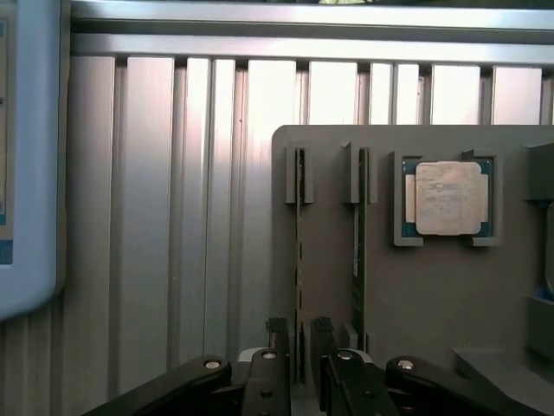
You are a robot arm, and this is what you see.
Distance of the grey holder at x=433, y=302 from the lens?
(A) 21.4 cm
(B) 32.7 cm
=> (A) 21.4 cm
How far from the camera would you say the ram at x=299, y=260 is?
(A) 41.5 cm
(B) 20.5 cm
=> (B) 20.5 cm
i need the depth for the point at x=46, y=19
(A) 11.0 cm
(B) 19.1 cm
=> (B) 19.1 cm
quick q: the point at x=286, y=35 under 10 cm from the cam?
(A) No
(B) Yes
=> (A) No
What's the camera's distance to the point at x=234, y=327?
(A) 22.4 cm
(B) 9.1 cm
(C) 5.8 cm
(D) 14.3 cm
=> (A) 22.4 cm
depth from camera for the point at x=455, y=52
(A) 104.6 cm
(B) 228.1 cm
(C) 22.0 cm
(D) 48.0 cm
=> (C) 22.0 cm
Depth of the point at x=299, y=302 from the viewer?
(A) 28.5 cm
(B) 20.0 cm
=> (B) 20.0 cm
